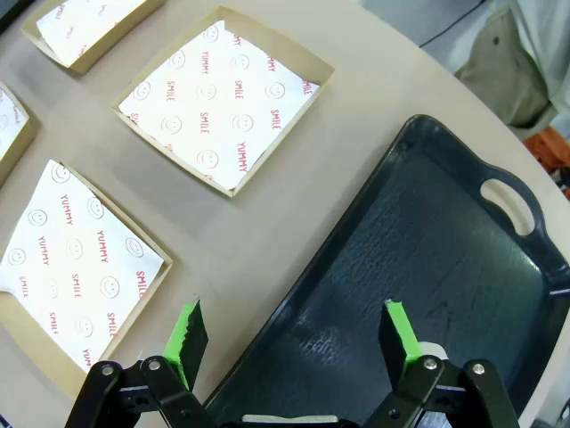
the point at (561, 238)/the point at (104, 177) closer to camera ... The point at (104, 177).
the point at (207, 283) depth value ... 24.3 cm.
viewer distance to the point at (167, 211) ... 24.7 cm.
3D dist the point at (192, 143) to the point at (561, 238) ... 43.7 cm.
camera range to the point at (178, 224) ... 24.7 cm.
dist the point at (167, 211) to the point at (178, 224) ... 1.4 cm.
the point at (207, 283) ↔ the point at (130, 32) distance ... 26.6 cm.
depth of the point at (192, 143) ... 25.3 cm.
